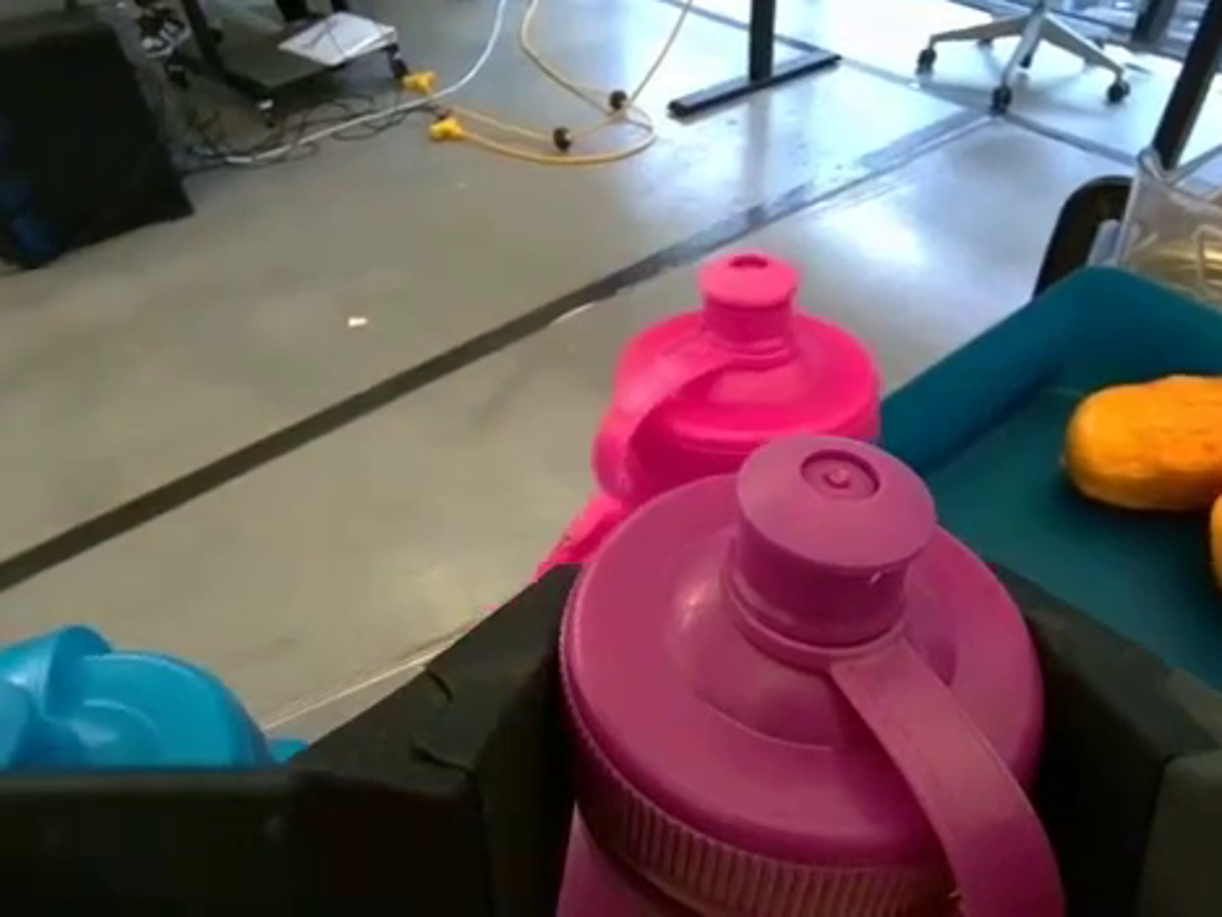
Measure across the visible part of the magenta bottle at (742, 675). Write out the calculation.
Physical size: about 4.6 cm
Endpoints: (562, 675), (1037, 675)
Size in pixels = 1037 - 562 = 475 px
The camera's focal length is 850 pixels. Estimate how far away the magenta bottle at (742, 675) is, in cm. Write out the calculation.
Depth = focal length * physical size / size in pixels = 850 * 4.6 / 475 = 8.2 cm
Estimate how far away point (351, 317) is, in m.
2.01
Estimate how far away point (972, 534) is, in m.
0.36
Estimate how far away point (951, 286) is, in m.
2.09
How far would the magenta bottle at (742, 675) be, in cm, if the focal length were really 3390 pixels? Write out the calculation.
Depth = focal length * physical size / size in pixels = 3390 * 4.6 / 475 = 32.8 cm
